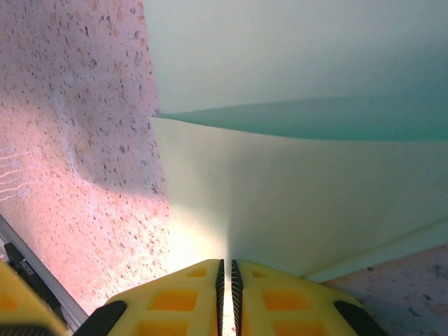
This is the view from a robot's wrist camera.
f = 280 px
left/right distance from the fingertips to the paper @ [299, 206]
1.7 centimetres to the right
